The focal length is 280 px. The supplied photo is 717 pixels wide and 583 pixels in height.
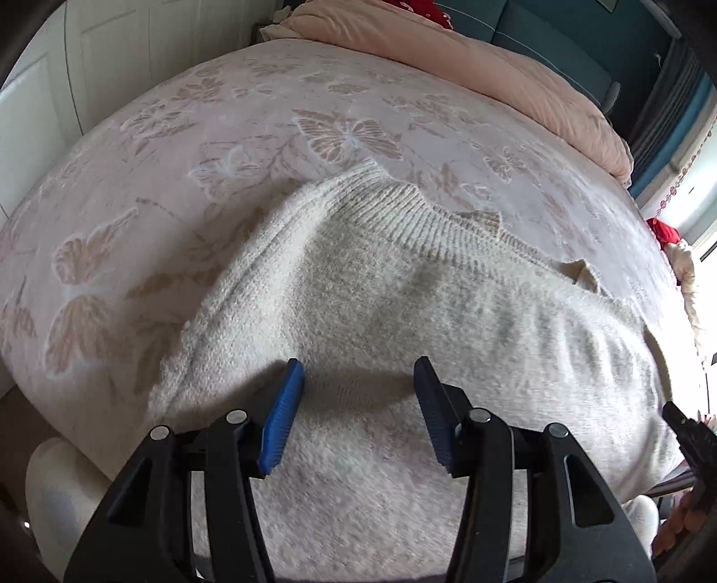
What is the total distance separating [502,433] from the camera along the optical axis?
2.48 inches

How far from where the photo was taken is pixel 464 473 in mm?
61

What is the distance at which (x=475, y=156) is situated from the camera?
1.069 ft

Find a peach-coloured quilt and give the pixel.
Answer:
(515, 72)

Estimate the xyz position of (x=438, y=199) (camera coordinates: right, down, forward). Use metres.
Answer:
(0.076, -0.088, 0.240)

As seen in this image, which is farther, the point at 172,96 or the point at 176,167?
the point at 172,96

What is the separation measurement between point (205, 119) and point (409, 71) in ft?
1.967

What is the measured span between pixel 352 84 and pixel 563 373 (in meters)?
0.494

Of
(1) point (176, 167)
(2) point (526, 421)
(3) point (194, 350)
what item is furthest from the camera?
(1) point (176, 167)

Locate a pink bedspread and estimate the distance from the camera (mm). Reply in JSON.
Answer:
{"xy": [187, 147], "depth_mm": 203}

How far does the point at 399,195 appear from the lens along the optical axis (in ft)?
0.593

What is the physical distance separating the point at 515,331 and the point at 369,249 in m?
0.101

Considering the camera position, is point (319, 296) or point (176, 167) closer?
point (319, 296)

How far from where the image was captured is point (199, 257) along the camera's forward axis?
15.3 cm

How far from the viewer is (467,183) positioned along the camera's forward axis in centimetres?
27.4

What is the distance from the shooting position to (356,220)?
161 millimetres

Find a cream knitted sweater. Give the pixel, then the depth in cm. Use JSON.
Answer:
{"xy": [403, 305], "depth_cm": 14.1}

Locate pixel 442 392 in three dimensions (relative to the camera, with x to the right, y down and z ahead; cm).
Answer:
(3.0, 3.5, 9.0)

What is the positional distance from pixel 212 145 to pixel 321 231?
170 millimetres

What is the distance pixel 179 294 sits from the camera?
0.452 ft
